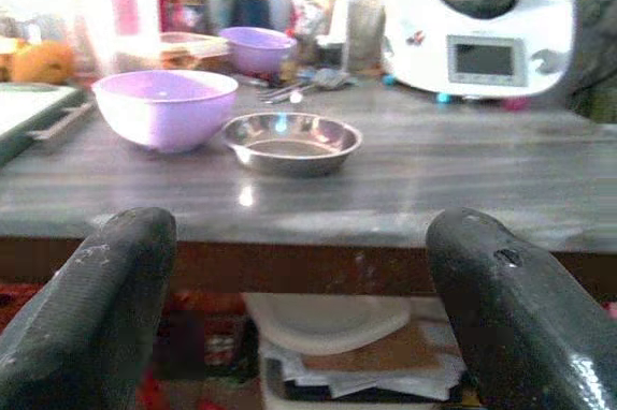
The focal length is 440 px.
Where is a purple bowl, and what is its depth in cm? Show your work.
Pixel: (169, 111)
Edges: (100, 111), (230, 111)
Size in pixels = 230 - 100 = 130 px
Physical size ≈ 12.5 cm
Depth = focal length × physical size / size in pixels = 440 × 12.5 / 130 = 42.3 cm
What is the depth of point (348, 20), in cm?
87.1
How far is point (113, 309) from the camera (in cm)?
6.5
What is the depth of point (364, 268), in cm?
35.4
